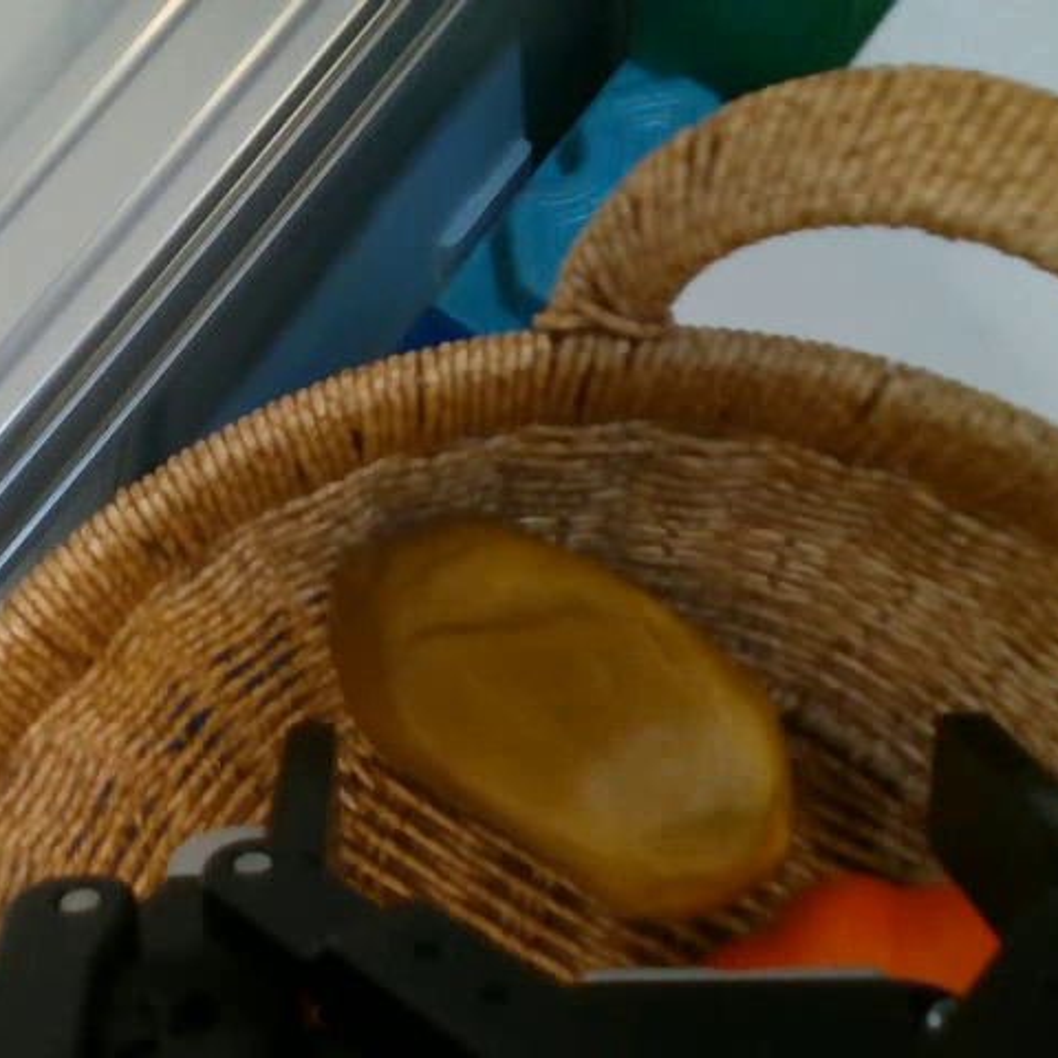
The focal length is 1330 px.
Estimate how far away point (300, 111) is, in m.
0.39
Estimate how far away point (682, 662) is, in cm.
21.9
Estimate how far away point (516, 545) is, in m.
0.23
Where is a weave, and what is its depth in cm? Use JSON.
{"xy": [113, 640], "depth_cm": 23.8}
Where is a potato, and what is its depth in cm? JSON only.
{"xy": [556, 719], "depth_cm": 21.8}
